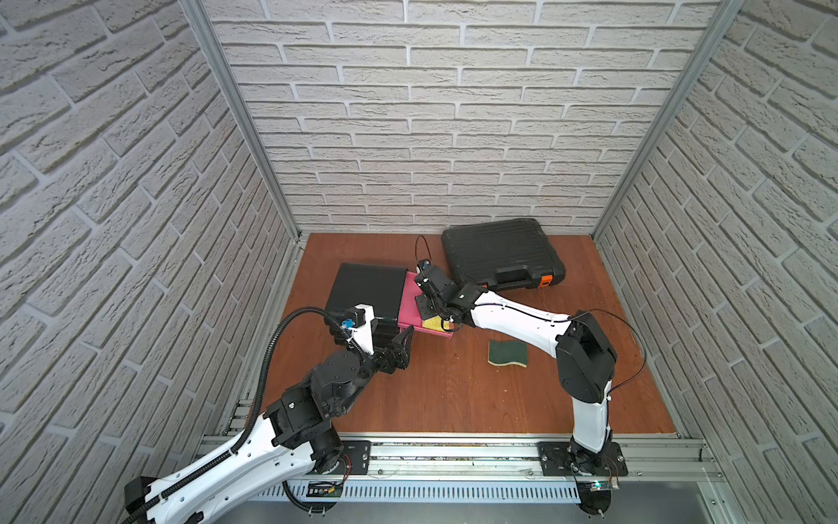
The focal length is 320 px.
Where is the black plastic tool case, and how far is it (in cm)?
(510, 253), 107.6 cm
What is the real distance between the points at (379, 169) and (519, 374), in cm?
78.0
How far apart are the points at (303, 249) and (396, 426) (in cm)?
73.4
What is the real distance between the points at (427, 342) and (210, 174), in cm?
72.6
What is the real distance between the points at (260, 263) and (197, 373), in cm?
38.0
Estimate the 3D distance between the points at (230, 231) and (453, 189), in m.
0.703
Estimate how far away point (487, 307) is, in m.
0.603
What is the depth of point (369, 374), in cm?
58.8
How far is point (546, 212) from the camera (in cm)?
120.7
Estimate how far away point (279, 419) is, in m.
0.503
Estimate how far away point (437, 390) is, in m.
0.867
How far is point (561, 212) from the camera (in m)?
1.206
